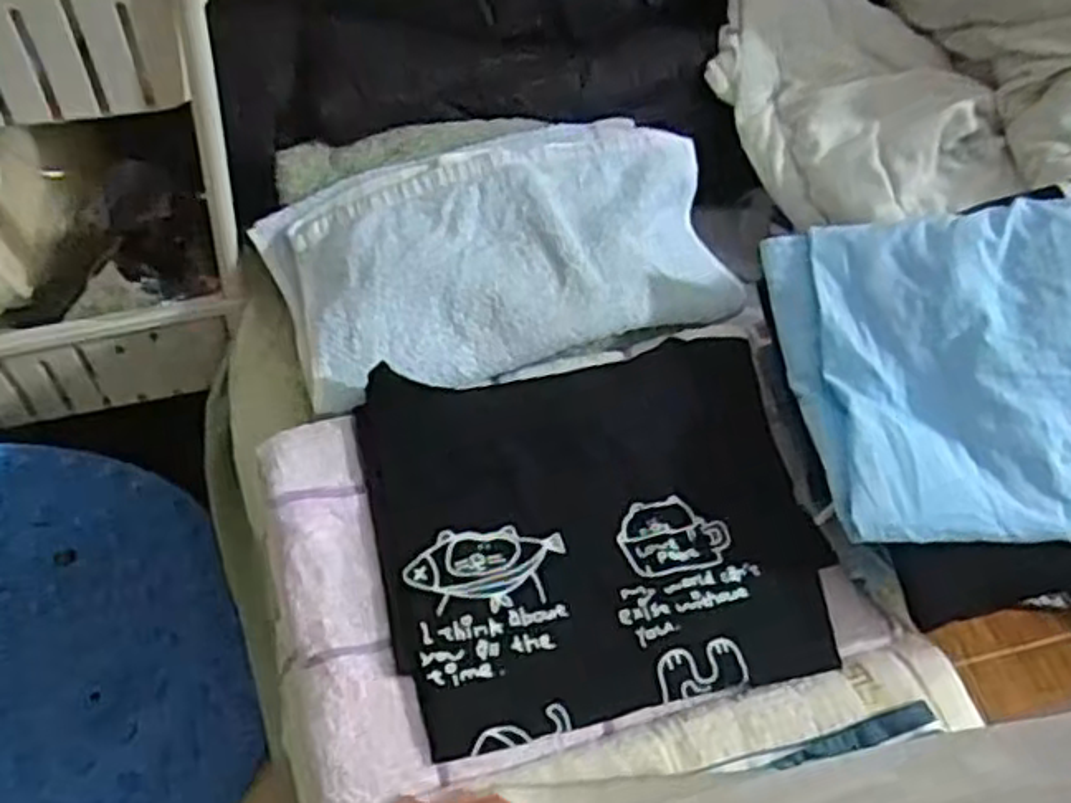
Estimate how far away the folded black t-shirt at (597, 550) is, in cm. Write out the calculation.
Edges: (390, 644), (828, 541)
Actual size ~ 26.7 cm
Size in the image = sqrt((828 - 390)**2 + (644 - 541)**2) = 450 px
Focal length ~ 970 px
Distance from the camera = focal length * actual size / size in the image = 970 * 26.7 / 450 = 57.6 cm
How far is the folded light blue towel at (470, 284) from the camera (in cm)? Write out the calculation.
Edges: (268, 272), (697, 161)
Actual size ~ 30.8 cm
Size in the image = sqrt((697 - 268)**2 + (272 - 161)**2) = 443 px
Distance from the camera = focal length * actual size / size in the image = 970 * 30.8 / 443 = 67.4 cm
